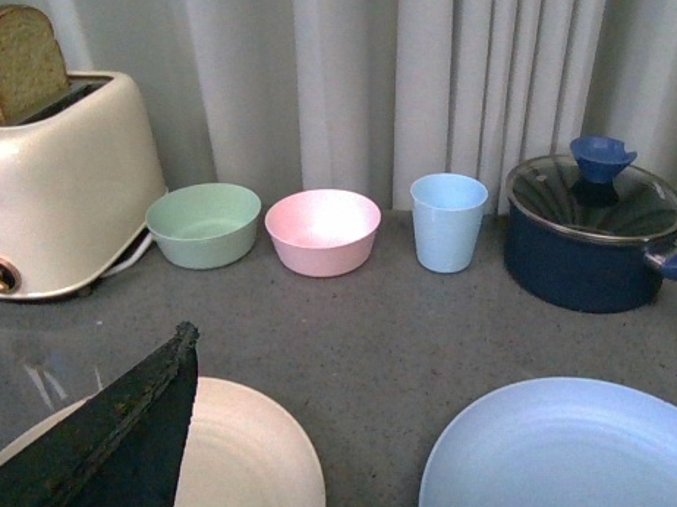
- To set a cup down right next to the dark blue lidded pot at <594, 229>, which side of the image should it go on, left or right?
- Right
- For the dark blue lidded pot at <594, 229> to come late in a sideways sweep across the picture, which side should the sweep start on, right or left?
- Left
